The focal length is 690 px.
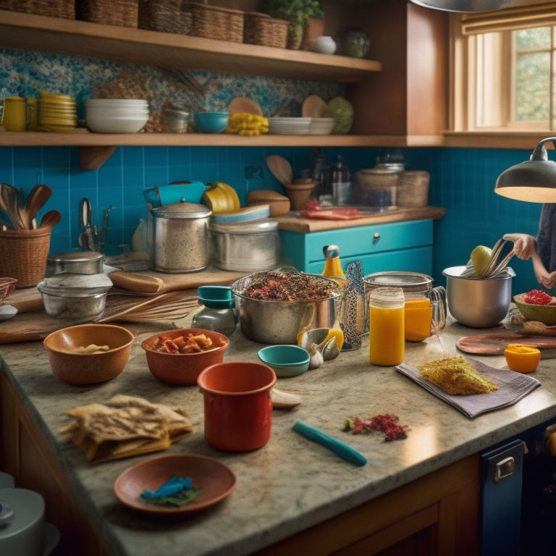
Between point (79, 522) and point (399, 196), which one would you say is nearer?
point (79, 522)

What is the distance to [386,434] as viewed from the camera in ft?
4.49

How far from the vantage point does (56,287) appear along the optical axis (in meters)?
2.14

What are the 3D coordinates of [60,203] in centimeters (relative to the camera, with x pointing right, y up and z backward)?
(-111, 38, -352)

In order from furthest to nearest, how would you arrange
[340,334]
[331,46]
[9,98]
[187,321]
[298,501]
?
[331,46] > [9,98] > [187,321] > [340,334] > [298,501]

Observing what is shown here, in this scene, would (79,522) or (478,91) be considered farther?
(478,91)

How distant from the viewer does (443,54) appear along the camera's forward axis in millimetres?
4375

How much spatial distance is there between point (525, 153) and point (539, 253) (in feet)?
3.34

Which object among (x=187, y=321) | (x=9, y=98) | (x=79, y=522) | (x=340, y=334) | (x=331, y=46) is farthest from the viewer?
(x=331, y=46)

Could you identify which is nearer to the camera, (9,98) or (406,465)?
(406,465)

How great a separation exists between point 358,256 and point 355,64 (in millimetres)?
1164

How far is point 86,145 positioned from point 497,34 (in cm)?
263

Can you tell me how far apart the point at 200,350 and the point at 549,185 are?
3.29 feet

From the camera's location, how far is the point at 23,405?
1689 mm

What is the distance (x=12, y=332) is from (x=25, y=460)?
0.41 meters

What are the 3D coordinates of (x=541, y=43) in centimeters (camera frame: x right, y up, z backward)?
(156, 139, -407)

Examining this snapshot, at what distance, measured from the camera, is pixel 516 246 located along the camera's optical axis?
2223 mm

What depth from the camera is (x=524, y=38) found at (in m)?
4.17

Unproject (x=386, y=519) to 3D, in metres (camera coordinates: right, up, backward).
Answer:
(0.20, -0.45, -1.27)

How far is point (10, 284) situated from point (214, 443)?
46.5 inches

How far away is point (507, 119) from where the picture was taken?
432cm

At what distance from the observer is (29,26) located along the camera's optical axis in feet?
9.25

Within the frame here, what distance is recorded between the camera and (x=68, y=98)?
3.15 metres
